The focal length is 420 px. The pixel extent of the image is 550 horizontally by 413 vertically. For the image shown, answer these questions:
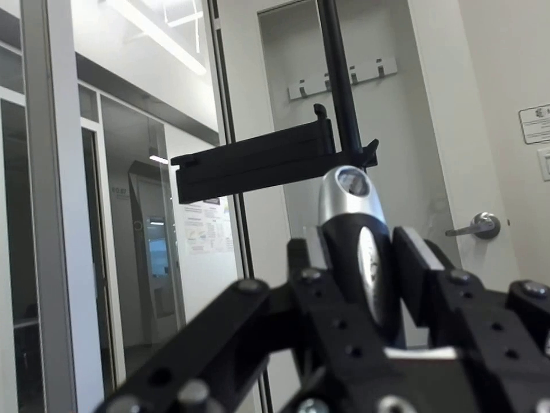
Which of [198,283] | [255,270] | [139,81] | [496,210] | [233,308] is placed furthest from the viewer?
[198,283]

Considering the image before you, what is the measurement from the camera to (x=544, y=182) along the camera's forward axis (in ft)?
5.059

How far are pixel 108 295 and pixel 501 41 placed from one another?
2.759 metres

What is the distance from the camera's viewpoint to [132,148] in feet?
10.794

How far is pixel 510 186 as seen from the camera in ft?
5.161

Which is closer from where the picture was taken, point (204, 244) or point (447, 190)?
point (447, 190)

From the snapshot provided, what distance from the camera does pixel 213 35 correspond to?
1.604m

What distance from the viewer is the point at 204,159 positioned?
0.635 metres

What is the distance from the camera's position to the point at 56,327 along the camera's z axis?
737 millimetres

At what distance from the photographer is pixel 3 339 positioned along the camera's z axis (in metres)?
1.981

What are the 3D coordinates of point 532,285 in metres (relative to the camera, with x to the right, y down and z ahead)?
(0.075, 0.023, 0.122)

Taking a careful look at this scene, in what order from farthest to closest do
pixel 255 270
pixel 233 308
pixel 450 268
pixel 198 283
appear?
pixel 198 283, pixel 255 270, pixel 450 268, pixel 233 308

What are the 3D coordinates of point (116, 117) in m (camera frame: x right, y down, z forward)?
(-1.163, -0.656, 3.107)

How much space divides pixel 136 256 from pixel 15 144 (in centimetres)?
137.3

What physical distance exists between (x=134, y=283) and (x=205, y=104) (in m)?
1.709

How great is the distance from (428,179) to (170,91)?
7.922 ft

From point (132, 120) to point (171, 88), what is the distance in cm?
40.2

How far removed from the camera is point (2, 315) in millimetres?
1984

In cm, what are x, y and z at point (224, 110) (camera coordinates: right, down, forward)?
(-19.0, -35.8, 157.7)

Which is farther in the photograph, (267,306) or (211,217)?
(211,217)

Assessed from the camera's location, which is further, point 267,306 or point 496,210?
point 496,210

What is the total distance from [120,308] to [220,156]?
278.1 centimetres

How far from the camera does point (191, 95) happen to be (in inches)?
143.93
